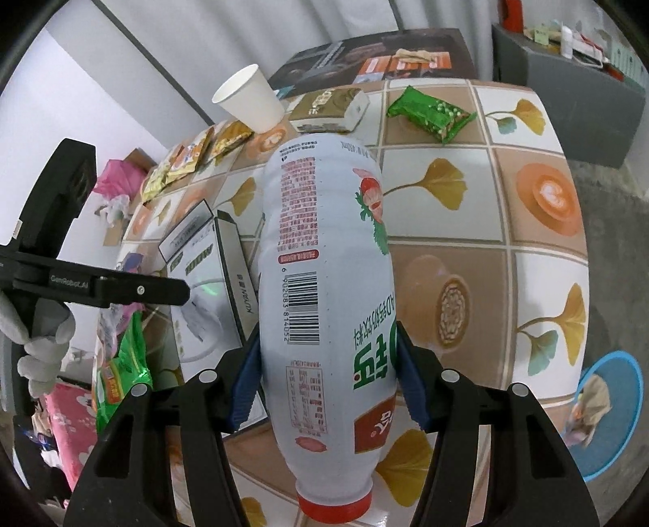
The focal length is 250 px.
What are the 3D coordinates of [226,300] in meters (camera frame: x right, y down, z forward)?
(-0.077, 0.027, 0.175)

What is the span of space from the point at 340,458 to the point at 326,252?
3.22 inches

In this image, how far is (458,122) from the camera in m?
0.179

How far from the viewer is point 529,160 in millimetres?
148

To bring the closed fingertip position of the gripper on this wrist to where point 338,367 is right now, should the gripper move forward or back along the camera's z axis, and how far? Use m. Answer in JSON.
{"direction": "back", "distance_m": 0.048}

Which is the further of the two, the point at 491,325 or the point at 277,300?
the point at 491,325

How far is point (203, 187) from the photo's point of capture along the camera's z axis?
0.316m

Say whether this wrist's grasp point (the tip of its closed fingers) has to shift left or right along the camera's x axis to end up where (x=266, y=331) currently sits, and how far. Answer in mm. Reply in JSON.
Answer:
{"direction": "left", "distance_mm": 25}

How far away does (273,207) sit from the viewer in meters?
0.100

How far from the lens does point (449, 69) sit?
0.302 m

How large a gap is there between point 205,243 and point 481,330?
22.5 cm

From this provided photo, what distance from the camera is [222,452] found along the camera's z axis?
0.148 feet

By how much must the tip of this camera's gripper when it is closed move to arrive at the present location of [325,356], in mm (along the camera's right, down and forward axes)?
(-3, -6, -48)

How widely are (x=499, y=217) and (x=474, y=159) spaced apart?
0.059m

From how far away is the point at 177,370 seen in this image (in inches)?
8.01

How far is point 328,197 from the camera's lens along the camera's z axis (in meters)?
0.092

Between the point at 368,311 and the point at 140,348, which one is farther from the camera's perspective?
the point at 140,348

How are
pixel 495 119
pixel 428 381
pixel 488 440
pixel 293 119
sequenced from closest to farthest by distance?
pixel 428 381 → pixel 488 440 → pixel 495 119 → pixel 293 119

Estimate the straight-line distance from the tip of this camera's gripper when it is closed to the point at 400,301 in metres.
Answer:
0.052

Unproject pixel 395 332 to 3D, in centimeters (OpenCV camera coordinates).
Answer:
(2.6, 2.7, 9.7)

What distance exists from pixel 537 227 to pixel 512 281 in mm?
49

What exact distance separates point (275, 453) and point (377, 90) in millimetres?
377

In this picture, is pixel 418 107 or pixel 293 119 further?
pixel 293 119

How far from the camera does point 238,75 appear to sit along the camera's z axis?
25.0 centimetres

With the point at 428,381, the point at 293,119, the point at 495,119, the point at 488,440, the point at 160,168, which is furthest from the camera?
the point at 160,168

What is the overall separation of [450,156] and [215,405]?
22.6cm

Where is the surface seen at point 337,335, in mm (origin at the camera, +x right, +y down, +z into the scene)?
(3, 24, 83)
